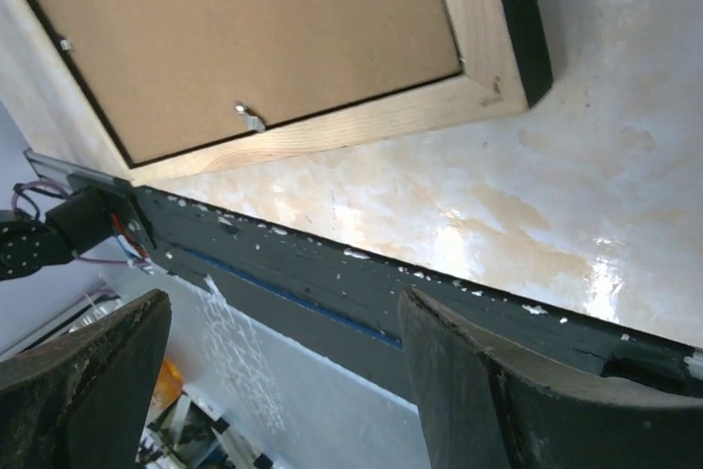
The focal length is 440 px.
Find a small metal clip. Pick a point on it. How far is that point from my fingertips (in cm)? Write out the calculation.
Where the fingertips would meet: at (283, 290), depth ≈ 14.9 cm
Small metal clip: at (255, 125), depth ≈ 23.0 cm
Ahead = object depth - fingertip depth = 23.0 - 14.9 = 8.1 cm
Right of the fingertips ≈ -1.7 cm
Down from the fingertips ≈ -7.6 cm
Straight-line distance = √(ahead² + right² + down²) = √(8.1² + (-1.7)² + (-7.6)²) = 11.2 cm
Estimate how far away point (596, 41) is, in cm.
11.7
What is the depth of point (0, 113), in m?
0.687
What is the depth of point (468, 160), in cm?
16.4
